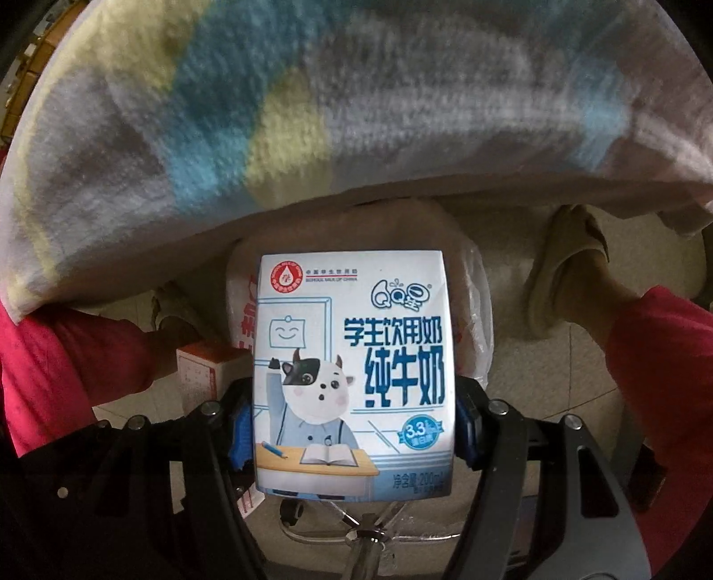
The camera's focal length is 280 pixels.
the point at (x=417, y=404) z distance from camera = 3.0 inches
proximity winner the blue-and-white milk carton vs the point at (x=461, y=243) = The blue-and-white milk carton
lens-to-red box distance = 4.1 inches
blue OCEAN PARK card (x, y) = Not in view
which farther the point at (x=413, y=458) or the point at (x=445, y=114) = The point at (x=413, y=458)
